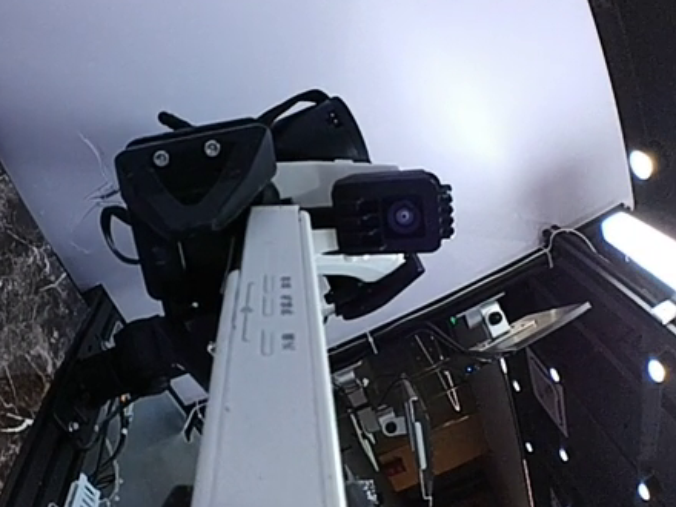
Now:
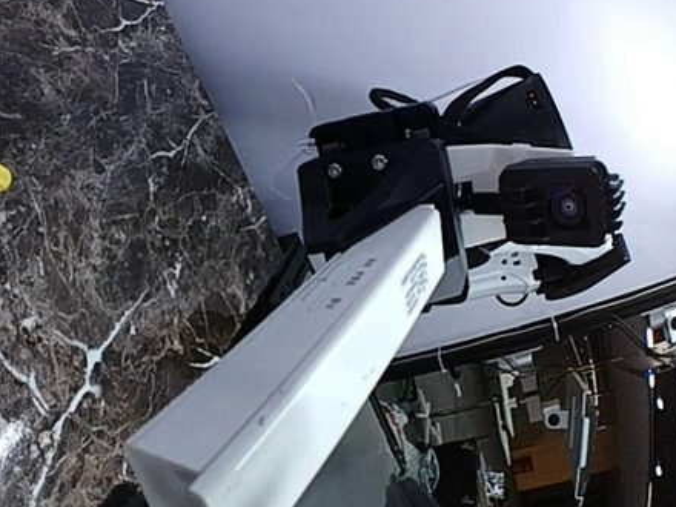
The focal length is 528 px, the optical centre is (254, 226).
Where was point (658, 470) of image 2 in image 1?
[528, 447]
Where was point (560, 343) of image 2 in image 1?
[378, 355]
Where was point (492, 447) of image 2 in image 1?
[357, 457]
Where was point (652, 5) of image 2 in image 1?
[432, 23]
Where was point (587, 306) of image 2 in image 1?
[400, 317]
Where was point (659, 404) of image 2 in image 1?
[516, 387]
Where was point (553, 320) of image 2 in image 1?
[369, 335]
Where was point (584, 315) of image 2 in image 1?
[399, 326]
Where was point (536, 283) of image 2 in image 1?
[331, 306]
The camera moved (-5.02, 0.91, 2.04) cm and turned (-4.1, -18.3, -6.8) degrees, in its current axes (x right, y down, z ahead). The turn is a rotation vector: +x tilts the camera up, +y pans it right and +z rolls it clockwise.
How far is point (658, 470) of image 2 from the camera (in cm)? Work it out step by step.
Same point in image 1: (528, 447)
Lens distortion: too large to triangulate
Depth ≈ 405.2 cm
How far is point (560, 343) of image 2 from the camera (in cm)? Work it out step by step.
Same point in image 1: (378, 355)
Lens distortion: too large to triangulate
Depth ≈ 77.1 cm
